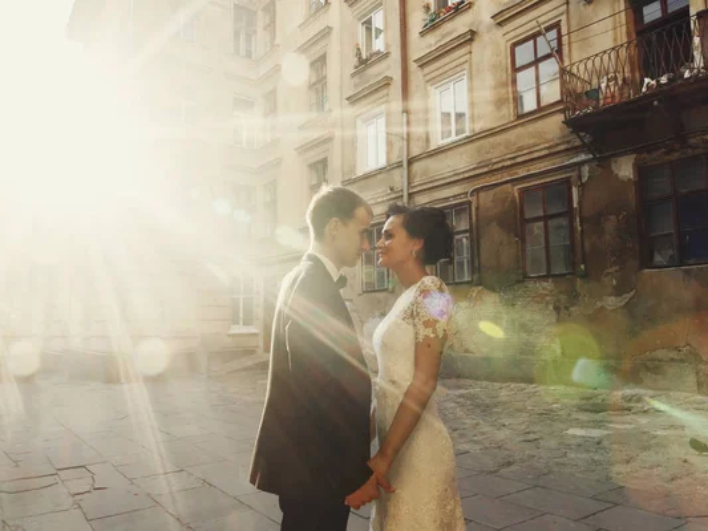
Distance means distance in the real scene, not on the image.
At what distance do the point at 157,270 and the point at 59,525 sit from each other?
42.2 feet

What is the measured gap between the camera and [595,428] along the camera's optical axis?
21.6 ft

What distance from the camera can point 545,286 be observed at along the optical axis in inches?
405

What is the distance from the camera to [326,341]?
1.78 metres

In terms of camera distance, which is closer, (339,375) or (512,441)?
(339,375)

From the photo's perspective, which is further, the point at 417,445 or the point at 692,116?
the point at 692,116

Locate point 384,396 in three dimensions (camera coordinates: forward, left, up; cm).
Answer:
(211, -12, -54)

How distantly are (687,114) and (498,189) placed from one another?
12.1ft

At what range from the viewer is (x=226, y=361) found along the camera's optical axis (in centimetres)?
1735

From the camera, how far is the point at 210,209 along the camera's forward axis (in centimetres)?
1960

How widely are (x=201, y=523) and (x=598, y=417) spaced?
19.2ft

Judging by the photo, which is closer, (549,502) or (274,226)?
(549,502)

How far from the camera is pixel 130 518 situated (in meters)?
3.65

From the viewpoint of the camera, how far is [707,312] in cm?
814

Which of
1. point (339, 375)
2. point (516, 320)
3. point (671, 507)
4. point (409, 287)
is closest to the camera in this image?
point (339, 375)

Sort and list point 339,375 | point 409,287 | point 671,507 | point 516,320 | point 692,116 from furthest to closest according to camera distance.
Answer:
point 516,320 > point 692,116 > point 671,507 > point 409,287 > point 339,375

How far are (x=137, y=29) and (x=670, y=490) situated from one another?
21.0 m

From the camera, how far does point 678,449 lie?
540cm

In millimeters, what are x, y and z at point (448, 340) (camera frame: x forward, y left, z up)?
(2059, -376, -300)

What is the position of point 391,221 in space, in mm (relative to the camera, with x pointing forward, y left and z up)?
(2245, -162, 194)

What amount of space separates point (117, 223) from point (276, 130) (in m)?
6.79

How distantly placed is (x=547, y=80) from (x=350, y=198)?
33.0ft

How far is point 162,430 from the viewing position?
269 inches
